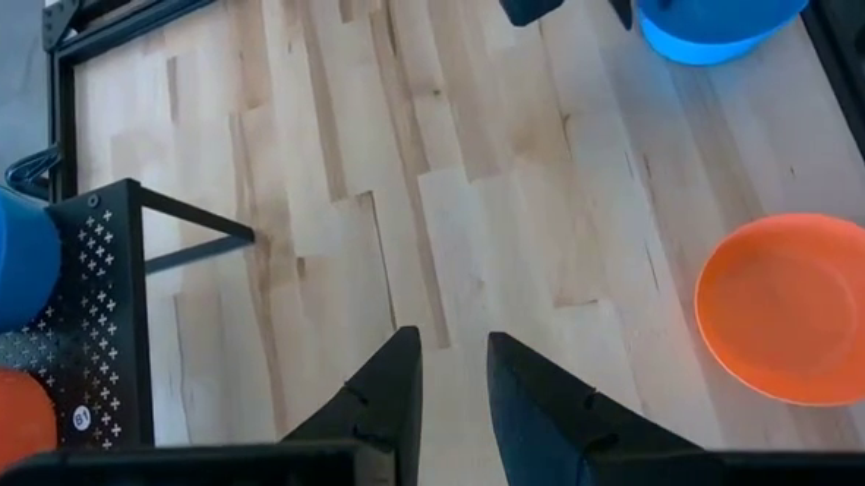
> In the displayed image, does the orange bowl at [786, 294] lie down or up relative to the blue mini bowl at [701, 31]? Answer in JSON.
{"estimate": "down"}
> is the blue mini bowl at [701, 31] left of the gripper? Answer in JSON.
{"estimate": false}
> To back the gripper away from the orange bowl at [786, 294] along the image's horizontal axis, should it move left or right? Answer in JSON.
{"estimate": "left"}
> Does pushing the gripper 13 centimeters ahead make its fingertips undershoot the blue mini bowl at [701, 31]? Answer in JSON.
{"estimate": true}
